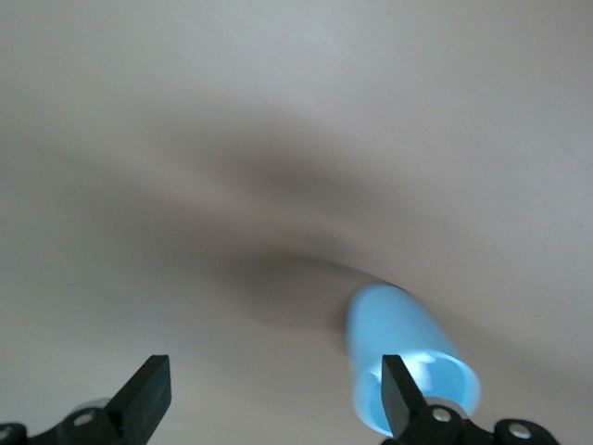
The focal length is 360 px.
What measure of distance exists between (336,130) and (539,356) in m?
0.31

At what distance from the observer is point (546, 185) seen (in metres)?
0.29

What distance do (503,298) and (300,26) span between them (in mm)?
291

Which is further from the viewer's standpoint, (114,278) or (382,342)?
(114,278)

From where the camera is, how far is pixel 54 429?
0.343ft

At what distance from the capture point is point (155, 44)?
246 millimetres

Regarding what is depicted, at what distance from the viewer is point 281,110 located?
0.870 ft

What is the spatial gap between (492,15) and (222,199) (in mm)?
235

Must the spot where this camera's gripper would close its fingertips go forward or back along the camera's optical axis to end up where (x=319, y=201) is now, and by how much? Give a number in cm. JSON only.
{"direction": "forward", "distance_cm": 12.8}

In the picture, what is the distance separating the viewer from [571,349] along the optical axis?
0.36 metres

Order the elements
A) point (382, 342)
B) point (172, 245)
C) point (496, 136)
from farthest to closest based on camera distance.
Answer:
point (172, 245) → point (496, 136) → point (382, 342)

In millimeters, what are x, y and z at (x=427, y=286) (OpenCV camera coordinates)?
(116, 54, 325)

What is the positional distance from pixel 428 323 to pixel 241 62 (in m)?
0.23

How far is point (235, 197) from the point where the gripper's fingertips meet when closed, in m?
0.16

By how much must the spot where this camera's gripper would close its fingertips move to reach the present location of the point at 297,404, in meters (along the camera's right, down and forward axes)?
(0.009, 0.126, 0.214)

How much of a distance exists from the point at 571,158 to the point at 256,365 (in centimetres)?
33.0

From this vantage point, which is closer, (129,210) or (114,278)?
(129,210)

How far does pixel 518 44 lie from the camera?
9.90 inches

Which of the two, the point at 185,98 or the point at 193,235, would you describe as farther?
the point at 193,235

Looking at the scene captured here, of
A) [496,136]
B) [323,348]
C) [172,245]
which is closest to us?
[496,136]

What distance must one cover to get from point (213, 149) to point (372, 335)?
0.593 ft

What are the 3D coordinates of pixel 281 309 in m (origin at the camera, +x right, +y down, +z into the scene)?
(-0.017, 0.076, 0.331)

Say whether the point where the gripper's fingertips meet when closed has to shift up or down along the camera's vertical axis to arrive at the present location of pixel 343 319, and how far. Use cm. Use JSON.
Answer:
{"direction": "down", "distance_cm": 2.5}

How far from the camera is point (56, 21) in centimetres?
24.0

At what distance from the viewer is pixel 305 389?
0.37 m

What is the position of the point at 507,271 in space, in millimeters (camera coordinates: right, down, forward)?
(187, 40, 320)

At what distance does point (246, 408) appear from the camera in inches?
14.88
